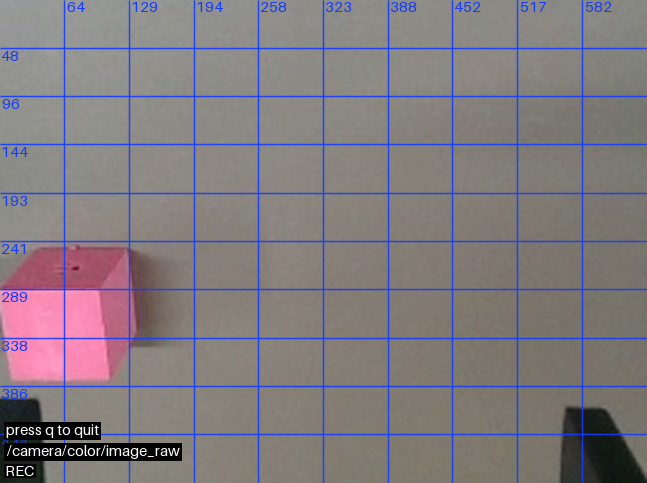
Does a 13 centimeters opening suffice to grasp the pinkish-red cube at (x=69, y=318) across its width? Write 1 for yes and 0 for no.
1
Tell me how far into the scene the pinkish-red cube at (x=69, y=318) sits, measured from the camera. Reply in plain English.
Looking through the camera, the pinkish-red cube at (x=69, y=318) is about 50.8 centimeters away.
